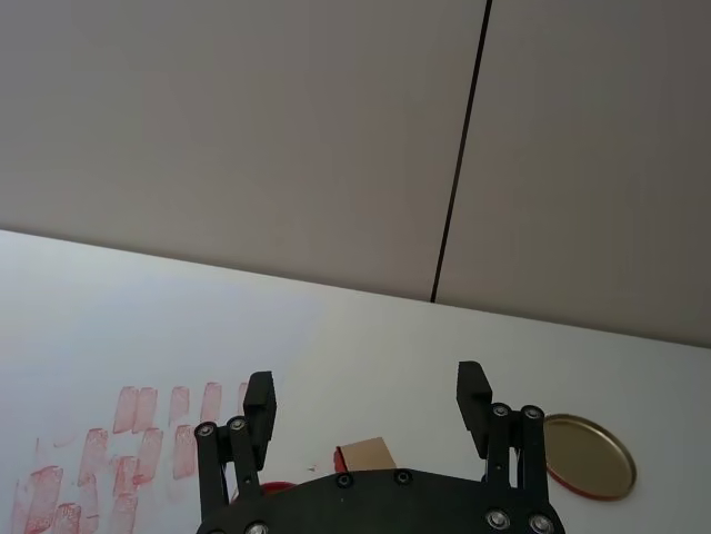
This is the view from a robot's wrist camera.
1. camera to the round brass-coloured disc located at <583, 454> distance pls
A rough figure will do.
304 millimeters
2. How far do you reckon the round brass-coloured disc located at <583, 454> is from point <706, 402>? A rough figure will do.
139 millimeters
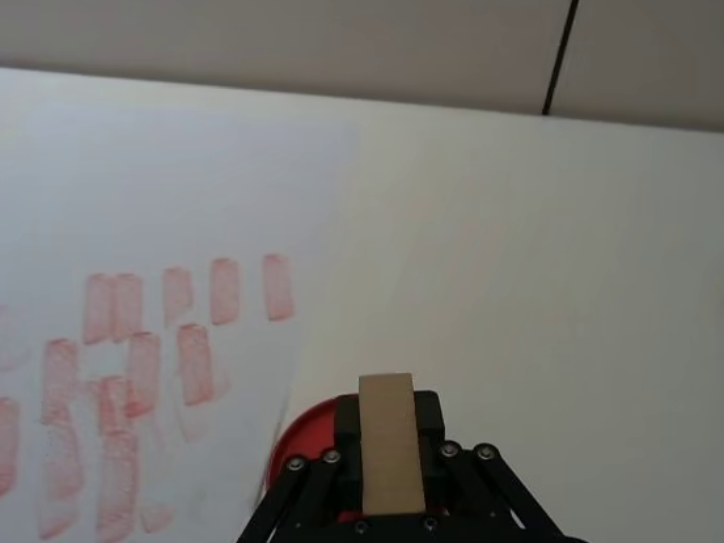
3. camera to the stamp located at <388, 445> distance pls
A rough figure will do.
156 millimeters
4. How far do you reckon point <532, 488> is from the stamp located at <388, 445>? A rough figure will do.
72 millimeters
